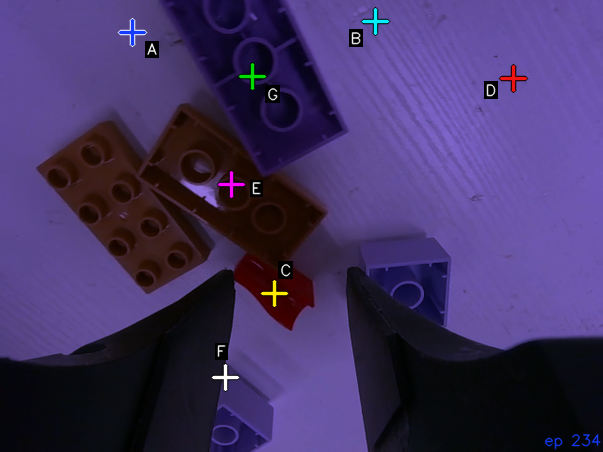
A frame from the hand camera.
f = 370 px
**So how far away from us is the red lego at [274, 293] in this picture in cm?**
15.2

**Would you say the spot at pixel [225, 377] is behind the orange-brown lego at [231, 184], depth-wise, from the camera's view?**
yes

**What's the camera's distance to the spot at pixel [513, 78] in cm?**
13.2

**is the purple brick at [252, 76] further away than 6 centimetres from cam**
yes

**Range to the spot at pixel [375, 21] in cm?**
12.4

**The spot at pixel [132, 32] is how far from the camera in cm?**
12.4

